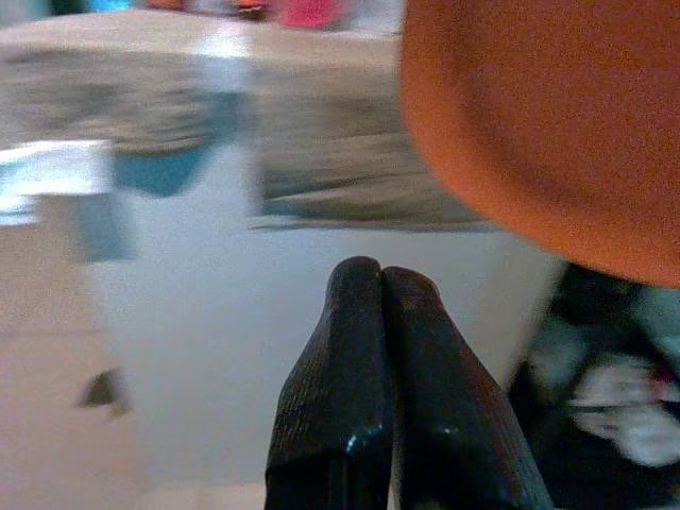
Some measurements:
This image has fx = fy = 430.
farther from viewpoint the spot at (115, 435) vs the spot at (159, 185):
spot at (115, 435)
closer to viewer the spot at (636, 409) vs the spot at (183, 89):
spot at (183, 89)
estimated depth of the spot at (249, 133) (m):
0.434
